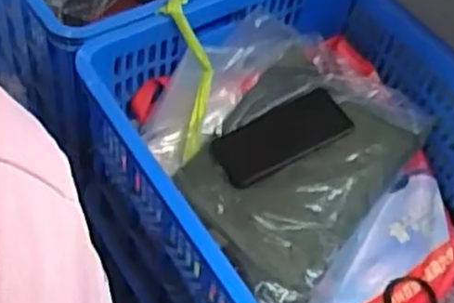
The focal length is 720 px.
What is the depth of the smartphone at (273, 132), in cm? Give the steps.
Edges: (221, 170), (341, 107)
Real size across the view ≈ 17.1 cm
Size in pixels = √((341 − 221)² + (170 − 107)²) = 136 px
Distance from the camera = focal length × real size / size in pixels = 720 × 17.1 / 136 = 90.5 cm
